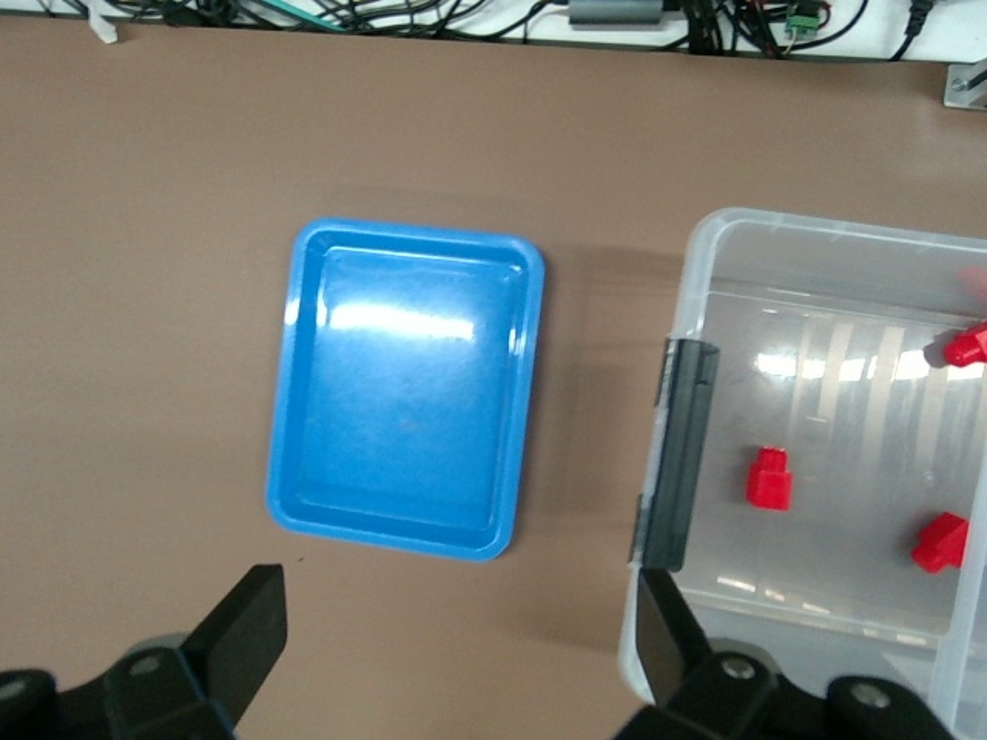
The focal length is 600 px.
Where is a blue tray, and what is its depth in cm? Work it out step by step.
Pixel: (412, 319)
Edges: (384, 544), (422, 229)
Size in pixels = √((422 - 384)² + (544 - 229)²) = 317 px
Physical size ≈ 32.6 cm
Distance = focal length · physical size / size in pixels = 600 · 32.6 / 317 = 61.7 cm
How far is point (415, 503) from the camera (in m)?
0.639
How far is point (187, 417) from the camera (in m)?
0.666
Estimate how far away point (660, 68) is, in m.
0.605
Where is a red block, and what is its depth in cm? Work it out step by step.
Pixel: (768, 478)
Edges: (769, 447), (769, 507)
Size in pixels = 507 - 447 = 60 px
Physical size ≈ 5.7 cm
Distance = focal length · physical size / size in pixels = 600 · 5.7 / 60 = 57.0 cm
